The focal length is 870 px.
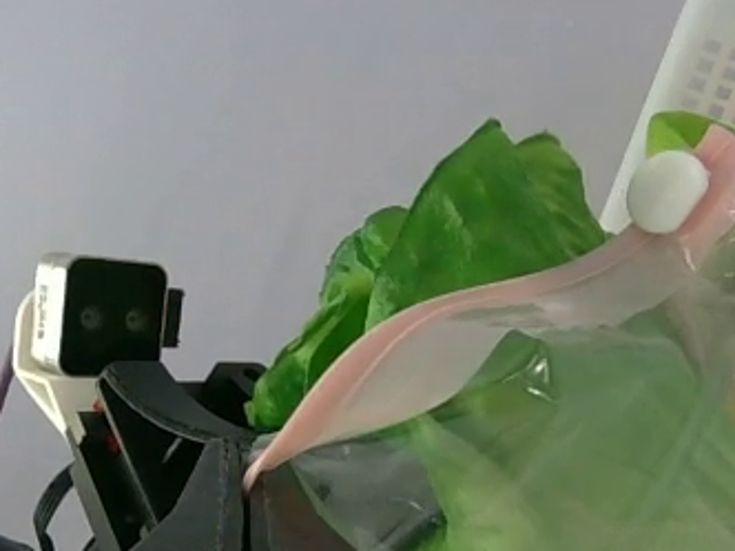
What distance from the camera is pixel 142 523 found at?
0.245 metres

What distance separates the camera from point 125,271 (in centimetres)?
29.5

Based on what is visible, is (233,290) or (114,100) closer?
(114,100)

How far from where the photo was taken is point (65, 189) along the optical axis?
0.584 m

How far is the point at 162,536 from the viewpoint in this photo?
0.315 ft

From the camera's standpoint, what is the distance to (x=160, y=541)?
9.4cm

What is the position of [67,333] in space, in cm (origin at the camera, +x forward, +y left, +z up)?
(28.1, 10.1, -1.9)

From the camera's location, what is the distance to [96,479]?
25.1 centimetres

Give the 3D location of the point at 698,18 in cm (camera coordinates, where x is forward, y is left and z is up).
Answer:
(48.9, -17.1, 13.3)

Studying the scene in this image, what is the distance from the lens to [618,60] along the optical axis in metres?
0.573

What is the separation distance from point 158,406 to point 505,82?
39.3 centimetres

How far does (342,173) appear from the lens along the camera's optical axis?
0.594 metres

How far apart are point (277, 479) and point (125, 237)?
0.512m

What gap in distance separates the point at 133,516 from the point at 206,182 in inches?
14.57

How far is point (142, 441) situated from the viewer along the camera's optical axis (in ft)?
0.808

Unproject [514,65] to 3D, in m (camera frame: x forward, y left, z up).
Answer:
(0.570, -0.090, 0.130)

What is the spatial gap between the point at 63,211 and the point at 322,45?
0.211 m

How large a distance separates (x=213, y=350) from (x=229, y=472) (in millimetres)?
533

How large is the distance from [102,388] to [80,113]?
0.355m
